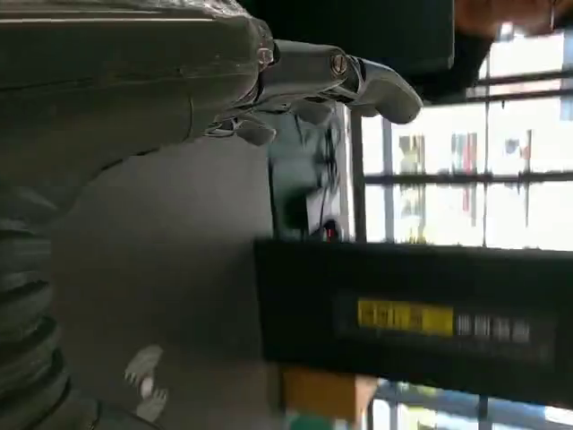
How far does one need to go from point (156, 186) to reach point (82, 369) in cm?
12.1

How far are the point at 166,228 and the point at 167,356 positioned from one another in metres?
0.09

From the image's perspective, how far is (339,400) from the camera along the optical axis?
456 millimetres

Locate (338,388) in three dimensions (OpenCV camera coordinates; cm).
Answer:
(6.3, 20.6, 45.1)

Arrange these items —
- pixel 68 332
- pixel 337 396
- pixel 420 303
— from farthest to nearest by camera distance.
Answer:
1. pixel 337 396
2. pixel 420 303
3. pixel 68 332

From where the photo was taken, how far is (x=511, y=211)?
6.663 ft

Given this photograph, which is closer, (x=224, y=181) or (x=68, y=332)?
(x=68, y=332)

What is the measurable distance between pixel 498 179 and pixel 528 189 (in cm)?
16.6

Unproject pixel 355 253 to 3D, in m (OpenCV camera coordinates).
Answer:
(0.063, 0.035, 0.339)

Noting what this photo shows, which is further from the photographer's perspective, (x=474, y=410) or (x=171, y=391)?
(x=474, y=410)

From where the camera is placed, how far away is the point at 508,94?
1955 millimetres

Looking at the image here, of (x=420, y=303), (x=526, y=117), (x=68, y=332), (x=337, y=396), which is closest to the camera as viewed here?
(x=68, y=332)

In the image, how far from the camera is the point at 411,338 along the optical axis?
1.061 ft

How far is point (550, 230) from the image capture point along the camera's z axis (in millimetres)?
1951

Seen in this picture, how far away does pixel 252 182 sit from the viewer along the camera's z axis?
15.36 inches

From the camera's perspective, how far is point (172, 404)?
29.3 centimetres

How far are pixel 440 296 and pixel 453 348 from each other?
0.147ft

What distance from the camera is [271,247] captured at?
38.1cm

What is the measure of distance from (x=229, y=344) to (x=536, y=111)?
86.08 inches

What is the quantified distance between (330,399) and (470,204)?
77.89 inches

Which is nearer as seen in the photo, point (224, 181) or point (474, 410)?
point (224, 181)

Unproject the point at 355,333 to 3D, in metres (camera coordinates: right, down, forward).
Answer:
(0.064, 0.109, 0.348)

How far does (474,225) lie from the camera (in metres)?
2.14
